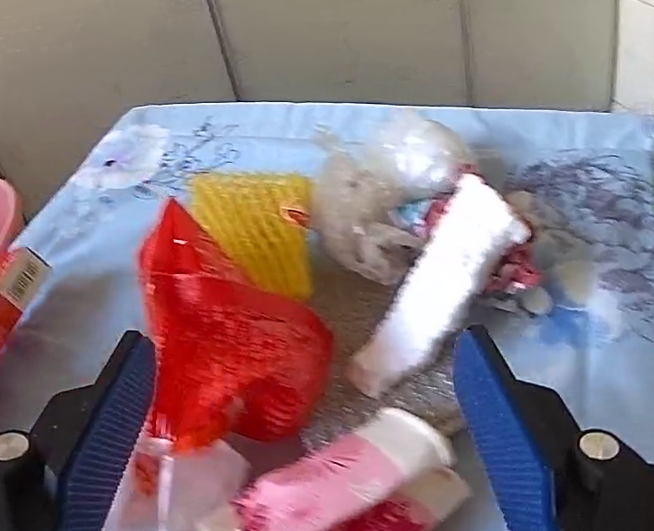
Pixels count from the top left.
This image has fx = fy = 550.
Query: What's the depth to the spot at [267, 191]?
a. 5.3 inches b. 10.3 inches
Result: b
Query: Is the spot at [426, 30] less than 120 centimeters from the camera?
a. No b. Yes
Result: b
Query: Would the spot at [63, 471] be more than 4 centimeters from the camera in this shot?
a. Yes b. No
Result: a
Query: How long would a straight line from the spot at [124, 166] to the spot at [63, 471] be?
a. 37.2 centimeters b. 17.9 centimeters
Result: a
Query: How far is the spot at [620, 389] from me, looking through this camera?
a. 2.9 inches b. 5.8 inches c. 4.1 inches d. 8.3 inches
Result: d
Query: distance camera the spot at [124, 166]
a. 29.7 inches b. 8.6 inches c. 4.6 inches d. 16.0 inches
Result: d
